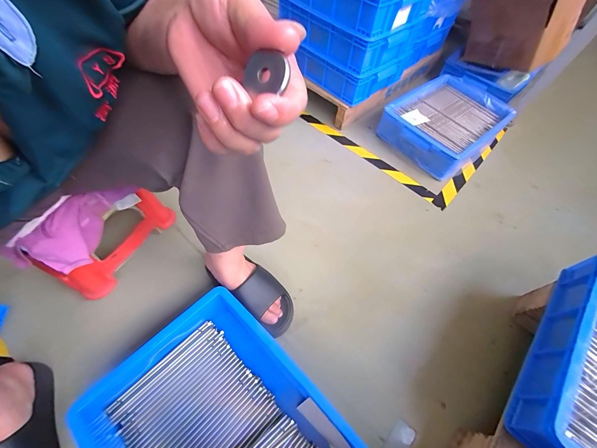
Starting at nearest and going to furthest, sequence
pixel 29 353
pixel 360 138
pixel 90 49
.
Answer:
pixel 90 49 → pixel 29 353 → pixel 360 138

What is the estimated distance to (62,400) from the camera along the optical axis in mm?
527

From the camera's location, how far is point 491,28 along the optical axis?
1094mm

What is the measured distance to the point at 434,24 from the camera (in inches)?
40.82

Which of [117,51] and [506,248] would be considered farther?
[506,248]

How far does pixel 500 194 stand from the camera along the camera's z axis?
932 millimetres

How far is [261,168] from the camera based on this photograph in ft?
1.161

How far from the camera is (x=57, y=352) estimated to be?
57.9cm

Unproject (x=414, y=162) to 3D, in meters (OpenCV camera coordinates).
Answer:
(0.411, -0.217, 0.941)

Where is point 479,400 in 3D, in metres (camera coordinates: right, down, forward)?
(0.388, 0.379, 0.569)

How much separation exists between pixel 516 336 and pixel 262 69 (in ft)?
2.714

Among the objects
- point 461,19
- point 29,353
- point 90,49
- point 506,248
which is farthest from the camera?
point 461,19

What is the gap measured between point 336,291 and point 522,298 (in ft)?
1.541

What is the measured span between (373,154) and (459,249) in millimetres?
434

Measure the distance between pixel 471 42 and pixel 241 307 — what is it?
1438 mm

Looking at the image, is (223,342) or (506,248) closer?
(223,342)

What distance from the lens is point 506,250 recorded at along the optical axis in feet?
2.601

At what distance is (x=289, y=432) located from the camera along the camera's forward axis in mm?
488

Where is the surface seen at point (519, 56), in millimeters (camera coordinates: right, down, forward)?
(867, -657, 1041)

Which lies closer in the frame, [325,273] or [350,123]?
[325,273]

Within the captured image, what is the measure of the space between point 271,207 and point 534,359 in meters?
0.566

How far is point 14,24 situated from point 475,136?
3.717 feet

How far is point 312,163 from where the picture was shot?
0.922 metres
